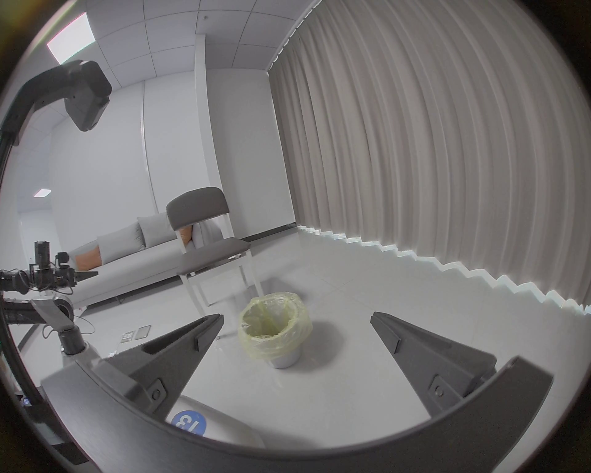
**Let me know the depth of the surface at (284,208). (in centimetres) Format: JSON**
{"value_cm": 262.4}

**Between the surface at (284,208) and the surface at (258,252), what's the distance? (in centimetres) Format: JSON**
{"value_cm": 100.2}

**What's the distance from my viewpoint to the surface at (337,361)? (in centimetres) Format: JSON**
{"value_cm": 53.4}

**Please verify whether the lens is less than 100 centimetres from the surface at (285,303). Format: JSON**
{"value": true}

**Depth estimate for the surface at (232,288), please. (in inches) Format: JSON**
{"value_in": 48.4}

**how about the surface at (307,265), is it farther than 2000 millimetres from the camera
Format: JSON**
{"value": false}

